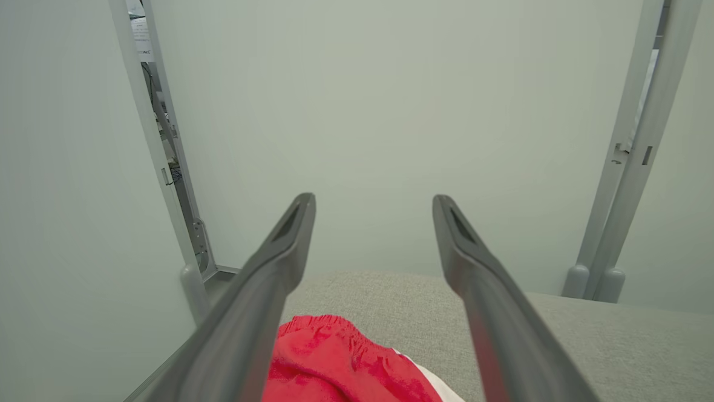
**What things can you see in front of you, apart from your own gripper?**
Red fabric, something white beside it, pale panels, grey posts, a grey surface

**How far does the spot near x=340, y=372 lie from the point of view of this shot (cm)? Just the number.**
19.5

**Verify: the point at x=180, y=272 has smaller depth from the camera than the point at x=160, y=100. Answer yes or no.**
Yes

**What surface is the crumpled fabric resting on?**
A grey, speckled surface

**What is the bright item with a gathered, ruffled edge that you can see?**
It is a piece of red fabric with a gathered edge, possibly a garment.

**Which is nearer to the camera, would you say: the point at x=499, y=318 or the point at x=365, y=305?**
point at x=499, y=318

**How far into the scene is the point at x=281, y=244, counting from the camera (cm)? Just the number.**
8.2

